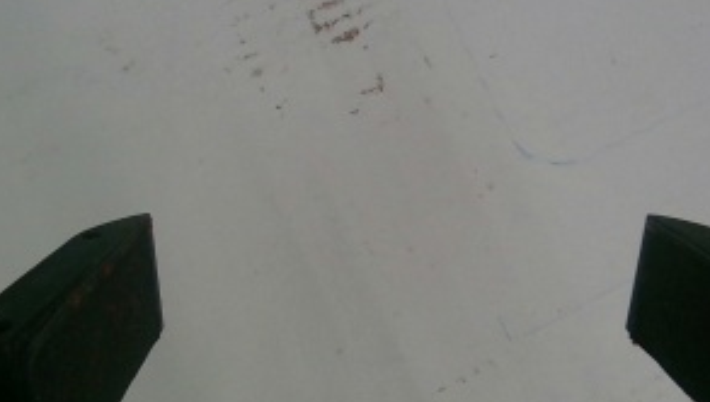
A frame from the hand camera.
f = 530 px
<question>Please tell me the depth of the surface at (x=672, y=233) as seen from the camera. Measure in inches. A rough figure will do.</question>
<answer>Roughly 3 in.</answer>
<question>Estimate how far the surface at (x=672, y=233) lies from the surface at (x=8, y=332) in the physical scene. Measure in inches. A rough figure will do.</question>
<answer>Roughly 4 in.</answer>
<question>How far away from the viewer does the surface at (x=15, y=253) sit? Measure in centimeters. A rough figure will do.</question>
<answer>Roughly 26 cm.</answer>
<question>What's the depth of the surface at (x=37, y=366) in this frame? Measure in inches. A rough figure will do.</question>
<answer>Roughly 2 in.</answer>
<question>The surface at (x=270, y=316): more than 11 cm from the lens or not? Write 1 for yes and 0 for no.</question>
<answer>1</answer>
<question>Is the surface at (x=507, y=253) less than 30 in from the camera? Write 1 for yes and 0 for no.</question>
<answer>1</answer>
